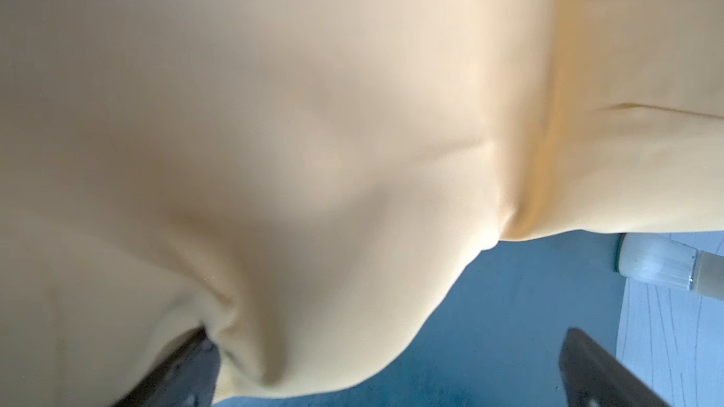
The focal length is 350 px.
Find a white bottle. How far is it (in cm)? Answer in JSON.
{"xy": [658, 261], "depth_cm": 42.0}
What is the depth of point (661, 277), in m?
0.418
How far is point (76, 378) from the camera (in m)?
0.072
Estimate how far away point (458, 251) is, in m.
0.156
